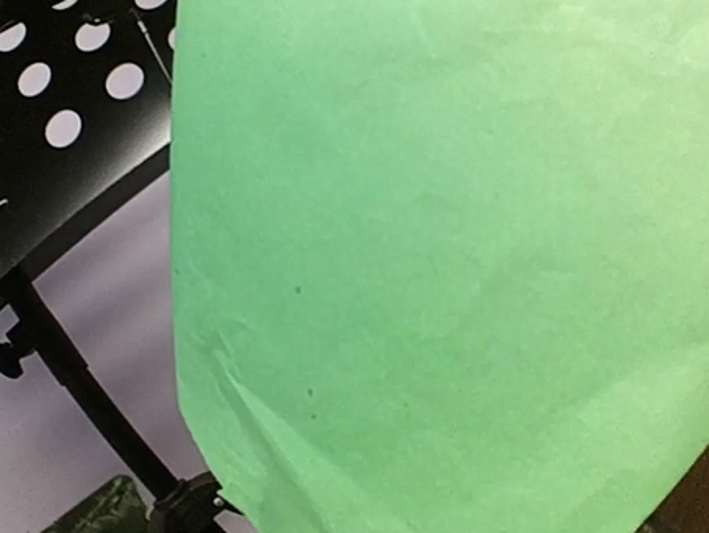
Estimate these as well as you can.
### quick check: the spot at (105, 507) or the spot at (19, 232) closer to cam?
The spot at (105, 507)

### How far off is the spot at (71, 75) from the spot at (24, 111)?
3.4 centimeters

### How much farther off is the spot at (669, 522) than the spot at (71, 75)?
9.9 centimeters

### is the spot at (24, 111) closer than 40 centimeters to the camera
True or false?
True

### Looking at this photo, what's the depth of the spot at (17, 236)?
23.4 centimeters

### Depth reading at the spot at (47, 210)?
23.8 centimeters

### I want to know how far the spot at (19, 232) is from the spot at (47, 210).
2.0 centimeters

